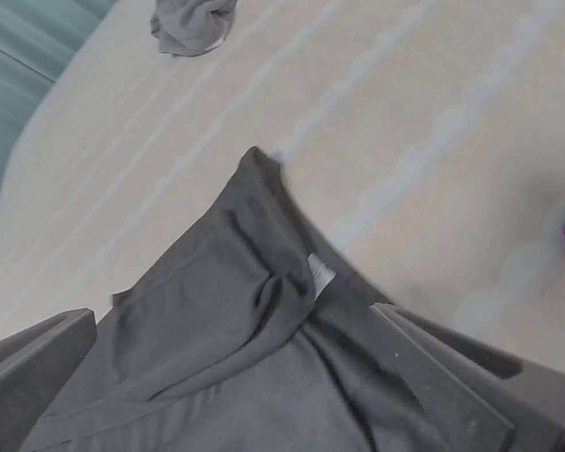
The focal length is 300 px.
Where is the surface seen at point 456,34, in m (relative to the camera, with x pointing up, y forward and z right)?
(0.116, 0.160, 0.120)

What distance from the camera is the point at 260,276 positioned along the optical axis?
0.174 metres

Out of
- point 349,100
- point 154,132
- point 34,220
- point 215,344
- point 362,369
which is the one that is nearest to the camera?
point 362,369

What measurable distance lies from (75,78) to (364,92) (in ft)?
3.042

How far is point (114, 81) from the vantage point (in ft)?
1.493

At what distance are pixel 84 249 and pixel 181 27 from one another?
0.292 m

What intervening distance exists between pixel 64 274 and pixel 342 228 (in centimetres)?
36.6

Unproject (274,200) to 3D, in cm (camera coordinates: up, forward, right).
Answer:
(1.5, 18.3, -0.5)

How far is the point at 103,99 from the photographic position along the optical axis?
45.6 centimetres

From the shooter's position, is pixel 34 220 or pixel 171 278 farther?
pixel 34 220

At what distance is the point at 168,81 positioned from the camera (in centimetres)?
33.1

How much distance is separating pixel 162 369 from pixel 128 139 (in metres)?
0.291

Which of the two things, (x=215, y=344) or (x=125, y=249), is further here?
(x=125, y=249)

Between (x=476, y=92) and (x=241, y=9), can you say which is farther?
(x=241, y=9)

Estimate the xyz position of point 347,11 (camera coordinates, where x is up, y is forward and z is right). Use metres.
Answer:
(0.174, 0.211, 0.062)

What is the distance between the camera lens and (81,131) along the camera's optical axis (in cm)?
46.5

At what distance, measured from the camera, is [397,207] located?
0.160 metres

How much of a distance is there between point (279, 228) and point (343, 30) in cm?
16.7

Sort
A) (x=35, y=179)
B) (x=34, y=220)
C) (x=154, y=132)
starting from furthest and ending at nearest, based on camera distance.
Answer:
(x=35, y=179)
(x=34, y=220)
(x=154, y=132)

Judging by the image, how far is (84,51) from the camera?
79.1cm

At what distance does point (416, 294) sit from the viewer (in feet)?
0.477

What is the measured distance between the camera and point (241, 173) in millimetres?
197

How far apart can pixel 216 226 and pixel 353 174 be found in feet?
0.314
